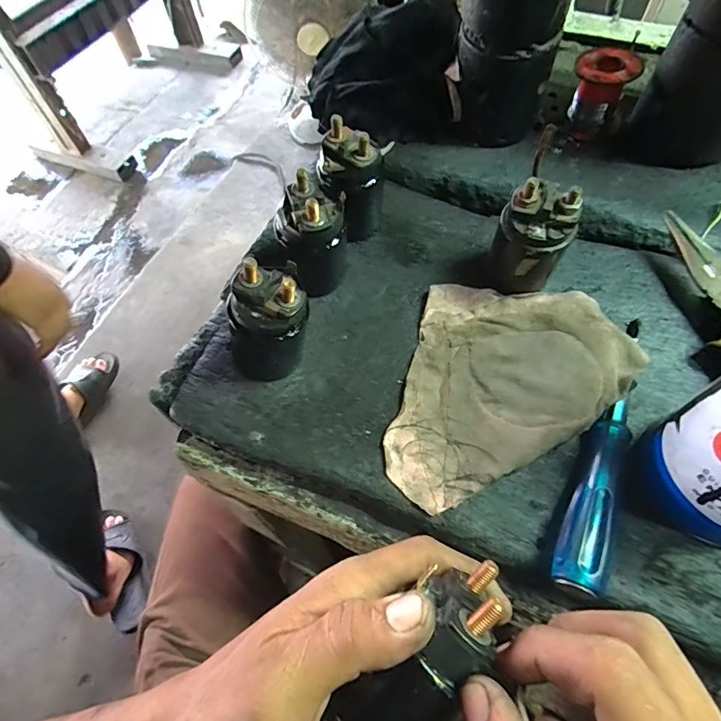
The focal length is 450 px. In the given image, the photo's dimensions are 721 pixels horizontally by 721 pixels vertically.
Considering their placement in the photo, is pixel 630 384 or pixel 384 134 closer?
pixel 630 384

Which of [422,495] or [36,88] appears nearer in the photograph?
[422,495]

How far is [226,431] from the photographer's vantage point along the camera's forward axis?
30.3cm

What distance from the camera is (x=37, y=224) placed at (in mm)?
2182

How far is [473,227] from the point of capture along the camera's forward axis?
38.2 cm

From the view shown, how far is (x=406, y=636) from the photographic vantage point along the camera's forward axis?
6.37 inches

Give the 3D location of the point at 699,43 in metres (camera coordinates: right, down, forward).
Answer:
(0.249, -0.232, 0.330)

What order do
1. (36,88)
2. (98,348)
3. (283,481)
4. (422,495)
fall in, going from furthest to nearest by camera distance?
1. (36,88)
2. (98,348)
3. (283,481)
4. (422,495)

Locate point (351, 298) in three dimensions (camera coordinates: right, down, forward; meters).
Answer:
(-0.007, -0.049, 0.356)

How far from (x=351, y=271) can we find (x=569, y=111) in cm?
26.3

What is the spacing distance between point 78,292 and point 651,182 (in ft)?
6.826

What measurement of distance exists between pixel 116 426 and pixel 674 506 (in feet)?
4.140

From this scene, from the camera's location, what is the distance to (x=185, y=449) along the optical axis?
325mm

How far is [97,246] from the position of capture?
2.032 metres

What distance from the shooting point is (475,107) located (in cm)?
38.6

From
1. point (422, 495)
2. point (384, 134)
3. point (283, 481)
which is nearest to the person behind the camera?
point (422, 495)

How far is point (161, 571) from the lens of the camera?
51.4cm

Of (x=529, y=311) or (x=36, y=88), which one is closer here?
(x=529, y=311)

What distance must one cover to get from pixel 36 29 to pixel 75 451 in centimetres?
199.9

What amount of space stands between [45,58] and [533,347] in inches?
89.60

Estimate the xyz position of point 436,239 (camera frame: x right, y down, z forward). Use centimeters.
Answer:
(6.3, -10.1, 37.6)

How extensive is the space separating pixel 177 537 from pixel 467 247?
0.467m

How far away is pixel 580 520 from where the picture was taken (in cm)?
24.8
